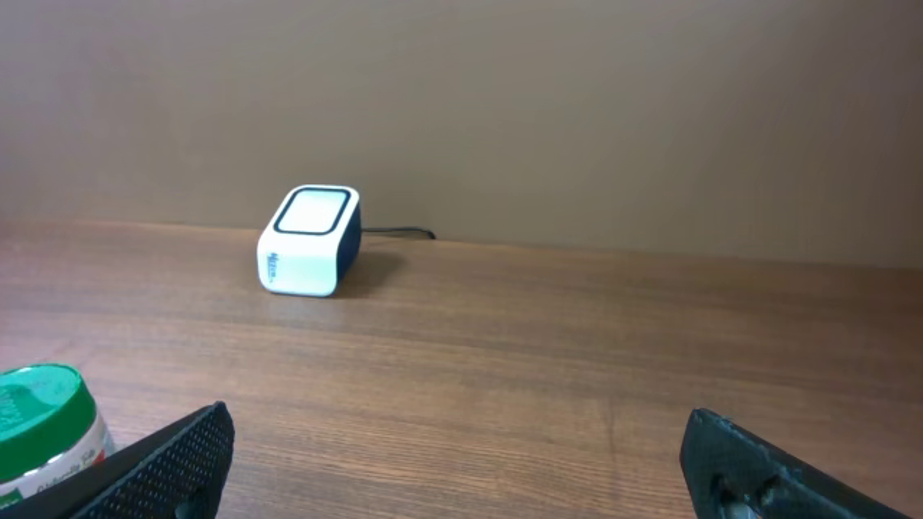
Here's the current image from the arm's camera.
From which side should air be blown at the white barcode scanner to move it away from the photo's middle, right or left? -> right
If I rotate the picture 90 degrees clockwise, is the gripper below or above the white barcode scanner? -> below
